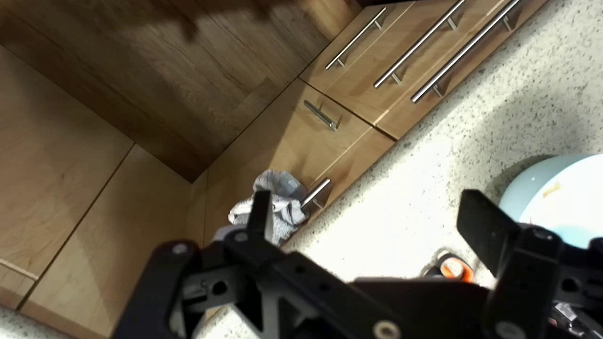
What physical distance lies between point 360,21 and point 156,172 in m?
0.811

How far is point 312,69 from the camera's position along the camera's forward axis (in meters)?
1.146

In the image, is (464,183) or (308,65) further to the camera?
(308,65)

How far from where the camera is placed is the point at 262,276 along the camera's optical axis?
0.094m

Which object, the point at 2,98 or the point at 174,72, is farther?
the point at 174,72

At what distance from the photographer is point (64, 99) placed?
103.8cm

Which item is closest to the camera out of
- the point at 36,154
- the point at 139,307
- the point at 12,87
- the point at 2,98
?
the point at 139,307

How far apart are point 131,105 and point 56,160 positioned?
1.539 ft

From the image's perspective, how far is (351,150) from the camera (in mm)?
579

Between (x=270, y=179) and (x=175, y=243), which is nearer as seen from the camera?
(x=175, y=243)

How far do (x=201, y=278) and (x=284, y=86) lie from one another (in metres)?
1.199

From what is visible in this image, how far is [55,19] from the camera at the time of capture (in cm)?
104.5

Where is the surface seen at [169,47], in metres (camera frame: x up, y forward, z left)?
(0.405, 1.137, 0.442)

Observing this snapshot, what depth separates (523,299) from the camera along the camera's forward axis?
0.080 m

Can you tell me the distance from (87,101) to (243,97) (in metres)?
0.506

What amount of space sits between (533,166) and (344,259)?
0.267m

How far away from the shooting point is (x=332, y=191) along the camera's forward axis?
0.521 metres

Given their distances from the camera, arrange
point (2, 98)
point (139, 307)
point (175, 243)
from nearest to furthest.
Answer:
point (139, 307), point (175, 243), point (2, 98)

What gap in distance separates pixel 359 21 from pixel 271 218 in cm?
113.4

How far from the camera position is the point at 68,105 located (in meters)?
1.017

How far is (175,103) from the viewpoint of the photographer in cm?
119.5

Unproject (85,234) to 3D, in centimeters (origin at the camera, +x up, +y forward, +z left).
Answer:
(-11.5, 62.3, 39.2)

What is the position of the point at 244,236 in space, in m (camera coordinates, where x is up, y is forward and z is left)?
(-0.022, 0.114, 0.020)
